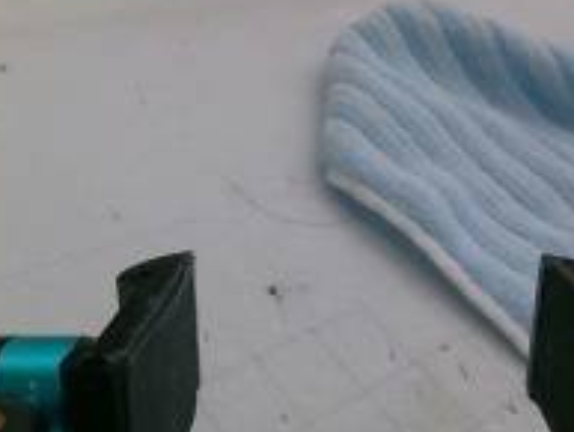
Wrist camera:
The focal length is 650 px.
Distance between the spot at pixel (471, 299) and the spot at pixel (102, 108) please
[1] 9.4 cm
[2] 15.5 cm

[2] 15.5 cm

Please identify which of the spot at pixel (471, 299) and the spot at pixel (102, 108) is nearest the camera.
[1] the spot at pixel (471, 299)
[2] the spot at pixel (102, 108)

[1] the spot at pixel (471, 299)

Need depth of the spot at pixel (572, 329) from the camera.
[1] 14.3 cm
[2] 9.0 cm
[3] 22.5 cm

[2] 9.0 cm

